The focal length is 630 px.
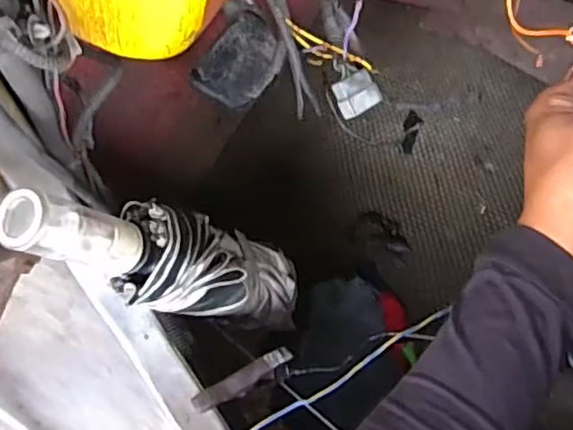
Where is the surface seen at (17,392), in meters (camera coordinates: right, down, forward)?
(-0.282, 0.187, 0.668)

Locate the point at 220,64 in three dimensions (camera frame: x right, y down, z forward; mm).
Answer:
(-56, -130, 541)

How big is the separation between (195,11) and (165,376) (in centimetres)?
24.0

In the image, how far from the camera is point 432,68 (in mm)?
782

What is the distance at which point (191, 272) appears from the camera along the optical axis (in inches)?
15.93

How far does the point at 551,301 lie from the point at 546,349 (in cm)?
2.5

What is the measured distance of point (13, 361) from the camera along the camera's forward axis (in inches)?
26.71

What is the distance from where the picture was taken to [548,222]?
1.068ft

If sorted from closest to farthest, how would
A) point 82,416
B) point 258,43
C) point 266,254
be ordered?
point 266,254 → point 258,43 → point 82,416

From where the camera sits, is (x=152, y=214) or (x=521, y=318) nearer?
(x=521, y=318)

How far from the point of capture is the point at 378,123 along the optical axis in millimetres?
731

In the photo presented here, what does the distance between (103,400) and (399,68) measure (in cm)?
52.1

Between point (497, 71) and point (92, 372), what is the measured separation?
585 millimetres

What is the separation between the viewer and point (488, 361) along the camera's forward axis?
310 millimetres

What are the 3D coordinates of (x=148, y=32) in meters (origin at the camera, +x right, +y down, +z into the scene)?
(-0.061, -0.080, 0.278)

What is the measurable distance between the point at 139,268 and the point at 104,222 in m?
0.048

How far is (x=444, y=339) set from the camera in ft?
1.074

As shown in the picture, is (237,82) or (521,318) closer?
(521,318)

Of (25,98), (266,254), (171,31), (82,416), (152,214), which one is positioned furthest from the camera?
(82,416)

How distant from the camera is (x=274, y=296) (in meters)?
0.508

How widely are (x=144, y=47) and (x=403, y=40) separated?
578 mm

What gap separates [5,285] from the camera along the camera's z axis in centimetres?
45.2

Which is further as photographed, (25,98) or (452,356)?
(25,98)
